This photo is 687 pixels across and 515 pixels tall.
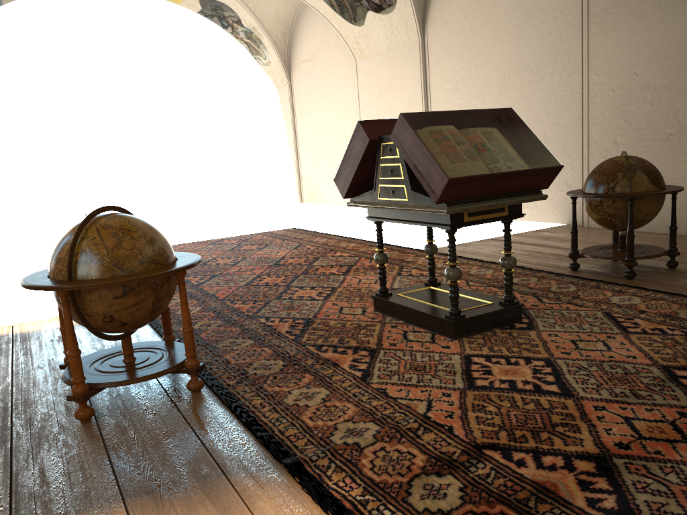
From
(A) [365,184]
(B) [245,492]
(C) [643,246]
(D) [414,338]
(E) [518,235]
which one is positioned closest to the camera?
(B) [245,492]

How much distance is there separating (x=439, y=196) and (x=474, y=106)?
9.22 metres

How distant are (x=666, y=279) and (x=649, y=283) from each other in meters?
0.25

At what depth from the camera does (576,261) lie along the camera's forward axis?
749 cm

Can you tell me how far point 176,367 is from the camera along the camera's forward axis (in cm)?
442

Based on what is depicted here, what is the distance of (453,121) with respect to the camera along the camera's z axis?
5.07 meters

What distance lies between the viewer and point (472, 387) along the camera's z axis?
412 cm

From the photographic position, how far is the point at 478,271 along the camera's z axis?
779 cm

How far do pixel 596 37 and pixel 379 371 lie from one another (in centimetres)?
833

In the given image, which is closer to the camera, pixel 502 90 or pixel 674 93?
pixel 674 93

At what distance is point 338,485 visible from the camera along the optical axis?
3042 millimetres

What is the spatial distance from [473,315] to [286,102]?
17.8m

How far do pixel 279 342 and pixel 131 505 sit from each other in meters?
2.50

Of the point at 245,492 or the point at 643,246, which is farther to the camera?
the point at 643,246

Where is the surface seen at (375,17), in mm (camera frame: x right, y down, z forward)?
(811, -6405, 15134)

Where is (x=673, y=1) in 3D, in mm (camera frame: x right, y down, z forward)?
(4927, -4002, 8888)

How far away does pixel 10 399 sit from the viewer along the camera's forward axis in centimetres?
466

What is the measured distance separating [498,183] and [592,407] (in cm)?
197

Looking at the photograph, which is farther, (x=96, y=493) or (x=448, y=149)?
(x=448, y=149)

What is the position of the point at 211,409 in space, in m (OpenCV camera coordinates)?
(-0.92, 0.98, 4.17)

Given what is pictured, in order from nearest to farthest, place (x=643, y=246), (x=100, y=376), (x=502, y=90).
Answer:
(x=100, y=376)
(x=643, y=246)
(x=502, y=90)

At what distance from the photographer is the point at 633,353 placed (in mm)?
4496

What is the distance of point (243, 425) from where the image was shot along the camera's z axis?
3845mm
